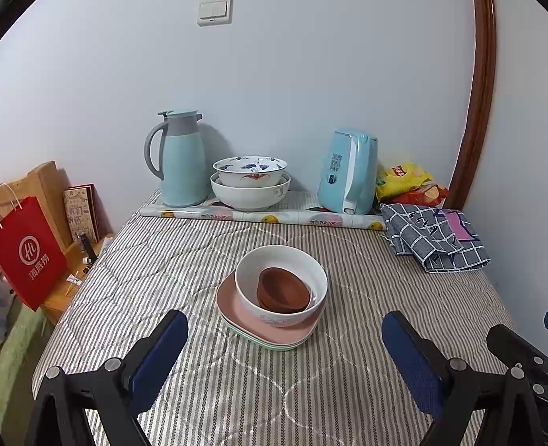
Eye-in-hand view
The small brown bowl located at <283, 289> has a depth from the camera of 31.6 cm.
The light blue thermos jug located at <180, 158> has a depth from the camera of 54.2 cm.
Point <405, 331> has a depth from the camera of 8.4 cm.
